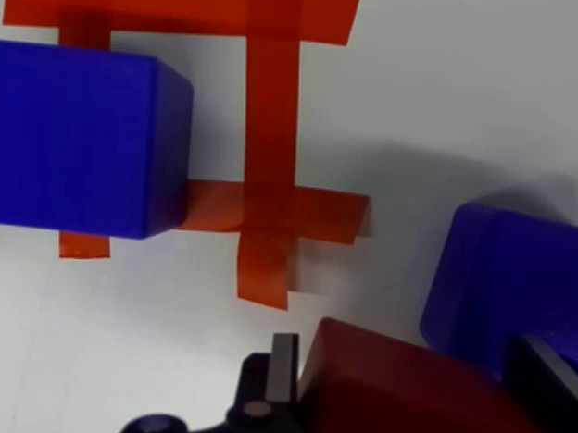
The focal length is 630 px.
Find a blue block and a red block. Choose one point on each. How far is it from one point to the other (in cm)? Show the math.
Blue block: at (85, 109), depth ≈ 17.1 cm
Red block: at (431, 426), depth ≈ 13.4 cm
Difference across the image ≈ 11.5 cm
Depth difference = 17.1 - 13.4 = 3.7 cm
Straight-line distance = √(difference across the image² + depth difference²) = √(11.5² + 3.7²) = 12.1 cm
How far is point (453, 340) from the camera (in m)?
0.181
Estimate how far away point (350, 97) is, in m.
0.215
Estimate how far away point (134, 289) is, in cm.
23.2
